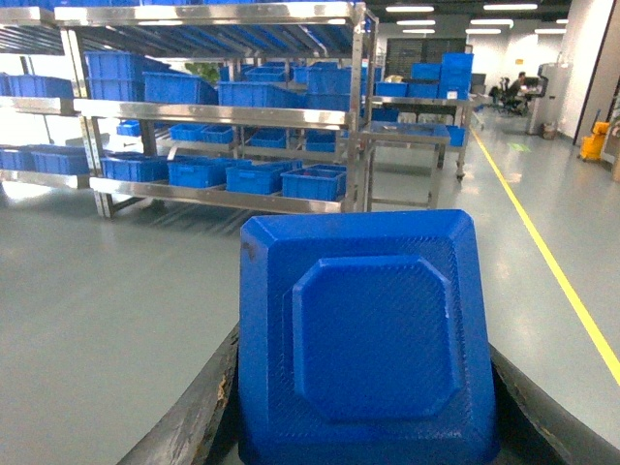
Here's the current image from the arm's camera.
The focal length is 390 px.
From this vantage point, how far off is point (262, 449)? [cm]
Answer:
around 6.7 centimetres
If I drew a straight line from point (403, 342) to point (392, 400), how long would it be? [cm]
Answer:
around 1.0 centimetres
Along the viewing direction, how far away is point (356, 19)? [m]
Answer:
around 1.741 metres
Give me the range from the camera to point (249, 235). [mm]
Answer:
around 72 millimetres
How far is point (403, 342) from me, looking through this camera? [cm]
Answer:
around 6.7 centimetres
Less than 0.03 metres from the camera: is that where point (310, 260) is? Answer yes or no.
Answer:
no
